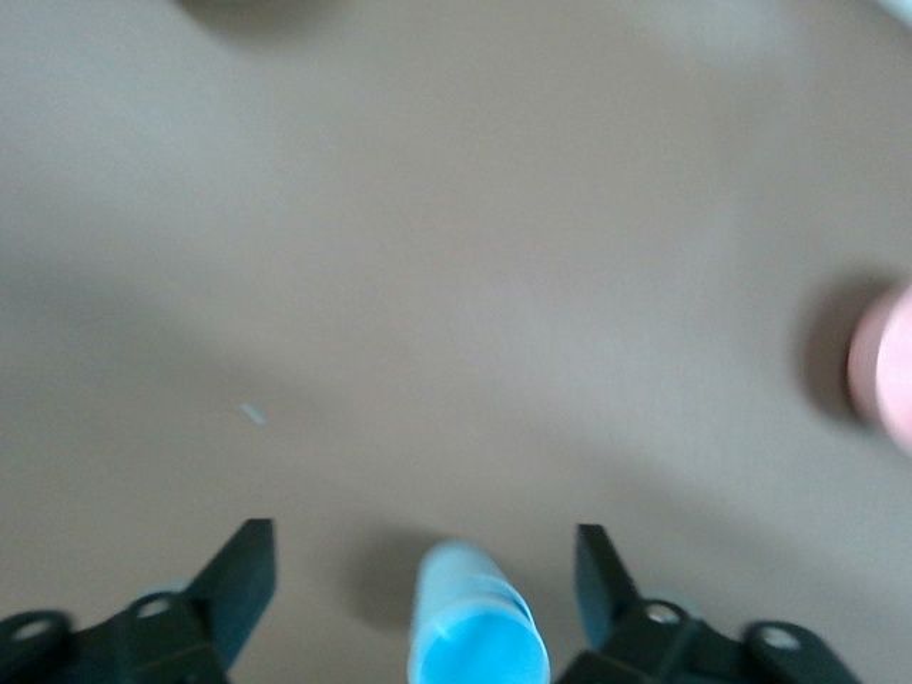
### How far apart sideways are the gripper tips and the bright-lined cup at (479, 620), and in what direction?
2.0cm right

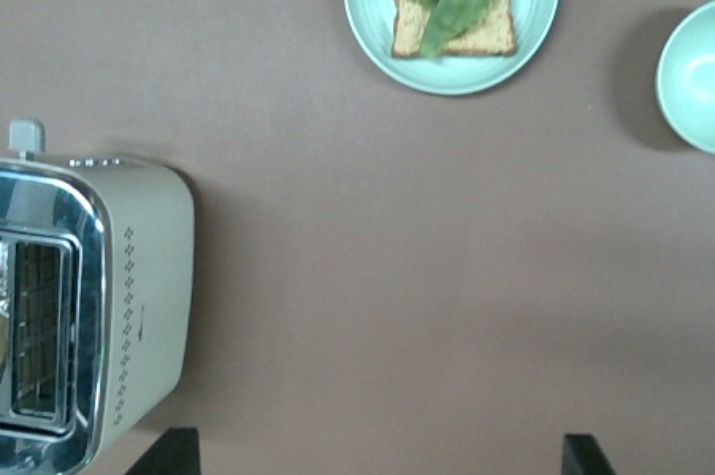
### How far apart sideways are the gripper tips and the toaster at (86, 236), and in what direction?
23.8cm left

